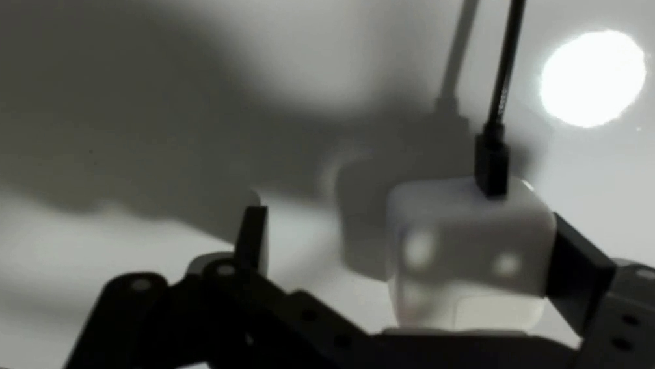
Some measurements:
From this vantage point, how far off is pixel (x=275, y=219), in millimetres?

Relative to the camera, pixel (x=275, y=219) sits at a depth of 167 millimetres.

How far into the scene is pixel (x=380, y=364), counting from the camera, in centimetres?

Pixel (x=380, y=364) is at a depth of 8 centimetres.

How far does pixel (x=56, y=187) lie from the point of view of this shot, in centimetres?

The depth of pixel (x=56, y=187) is 16 centimetres.

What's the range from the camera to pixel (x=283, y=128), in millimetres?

Pixel (x=283, y=128) appears at a camera distance of 152 millimetres.

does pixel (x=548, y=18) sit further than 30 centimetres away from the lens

Nope.

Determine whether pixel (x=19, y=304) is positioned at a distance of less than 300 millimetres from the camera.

Yep.

